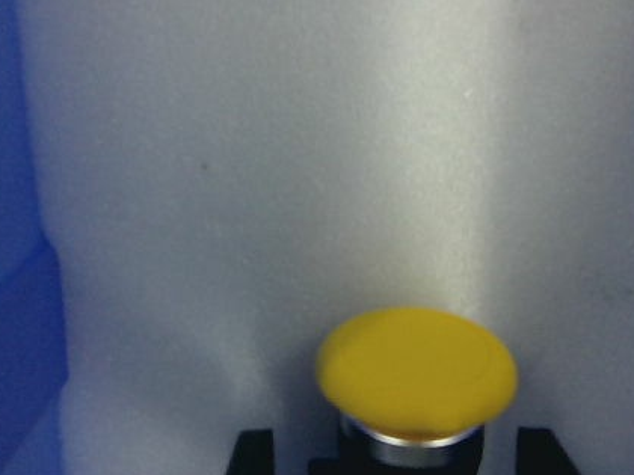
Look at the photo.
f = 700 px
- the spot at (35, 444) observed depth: 0.156m.
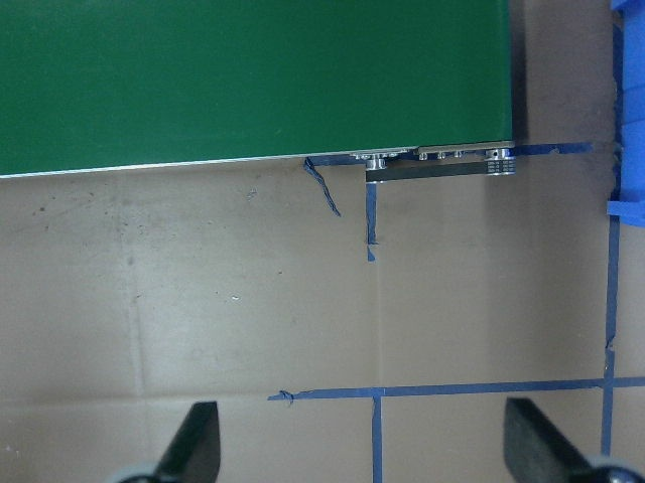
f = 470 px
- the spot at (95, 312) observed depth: 0.480m.
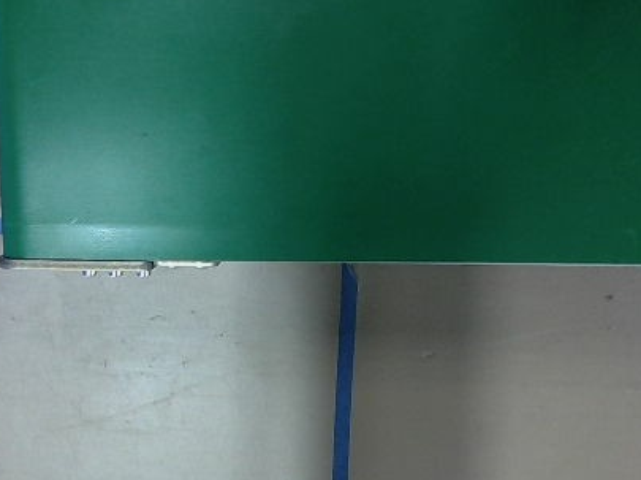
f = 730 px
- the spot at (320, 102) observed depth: 0.373m.
